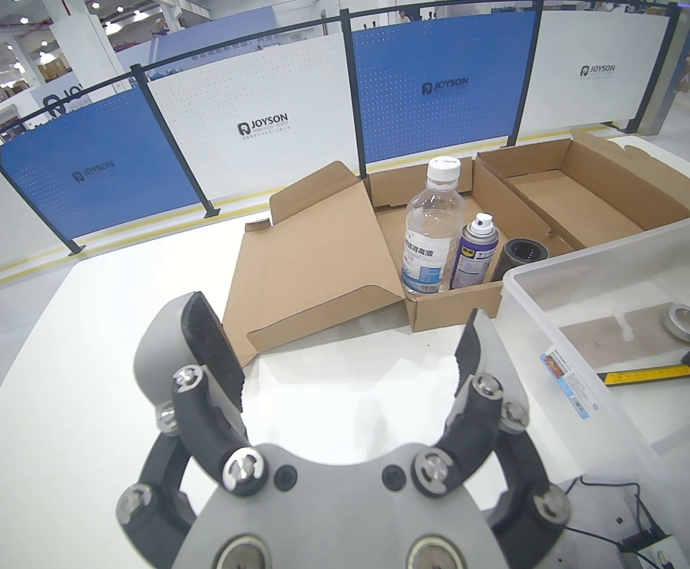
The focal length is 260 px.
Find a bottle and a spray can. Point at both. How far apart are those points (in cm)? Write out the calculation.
Bottle: pixel (434, 212), depth ≈ 26.8 cm
Spray can: pixel (480, 236), depth ≈ 29.4 cm
Offset in the image plane ≈ 6.5 cm
Depth offset = 29.4 - 26.8 = 2.6 cm
Distance = √(offset in the image plane² + depth offset²) = √(6.5² + 2.6²) = 7.0 cm
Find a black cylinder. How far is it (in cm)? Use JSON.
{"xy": [521, 251], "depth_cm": 32.0}
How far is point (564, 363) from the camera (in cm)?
20.5
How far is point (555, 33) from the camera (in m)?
1.733
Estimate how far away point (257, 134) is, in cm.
207.2
